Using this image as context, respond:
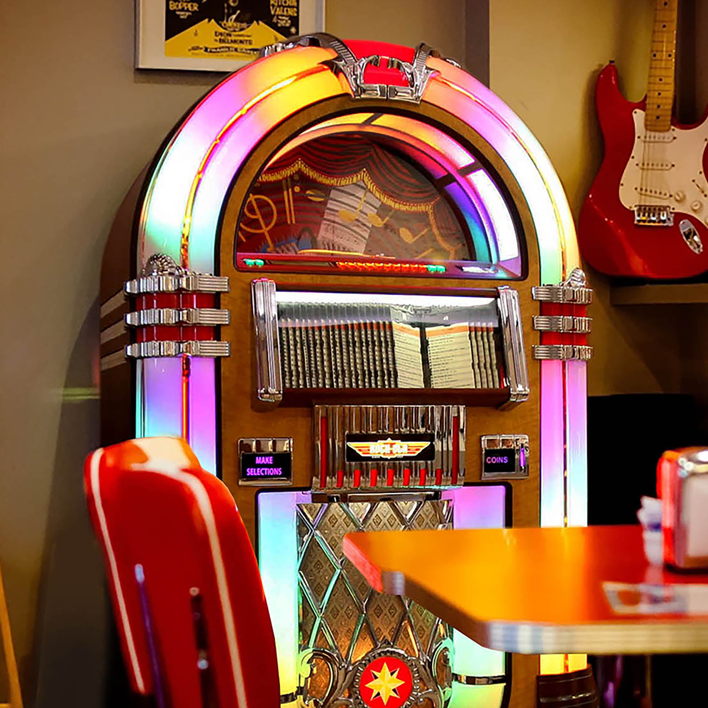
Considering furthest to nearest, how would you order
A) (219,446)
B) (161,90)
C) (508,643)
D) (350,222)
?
(161,90), (350,222), (219,446), (508,643)

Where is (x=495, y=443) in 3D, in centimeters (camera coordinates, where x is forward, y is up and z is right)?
(248, -21, 34)

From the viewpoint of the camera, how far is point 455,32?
350cm

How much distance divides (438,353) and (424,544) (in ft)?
3.64

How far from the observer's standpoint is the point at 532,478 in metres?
2.52

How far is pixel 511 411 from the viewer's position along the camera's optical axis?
250cm

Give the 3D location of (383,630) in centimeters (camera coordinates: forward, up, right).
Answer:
(242, -65, 7)

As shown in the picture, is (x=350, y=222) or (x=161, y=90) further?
(x=161, y=90)

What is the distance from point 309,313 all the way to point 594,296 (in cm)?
145

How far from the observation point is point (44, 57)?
10.3 feet

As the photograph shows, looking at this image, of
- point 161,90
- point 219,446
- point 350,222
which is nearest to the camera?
point 219,446

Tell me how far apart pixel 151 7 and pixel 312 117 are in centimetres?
102

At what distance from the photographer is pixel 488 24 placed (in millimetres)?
3355

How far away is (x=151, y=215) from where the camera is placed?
2316 mm

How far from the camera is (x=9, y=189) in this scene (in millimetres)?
3092

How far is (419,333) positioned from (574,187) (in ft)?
4.11

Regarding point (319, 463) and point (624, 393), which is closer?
point (319, 463)

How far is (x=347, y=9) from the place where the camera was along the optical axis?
11.2 ft

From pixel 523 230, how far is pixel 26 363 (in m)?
1.55

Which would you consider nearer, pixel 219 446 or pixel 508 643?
pixel 508 643

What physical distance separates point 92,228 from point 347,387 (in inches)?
47.8

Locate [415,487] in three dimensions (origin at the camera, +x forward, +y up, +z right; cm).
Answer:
(241, -31, 14)

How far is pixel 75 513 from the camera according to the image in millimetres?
3119
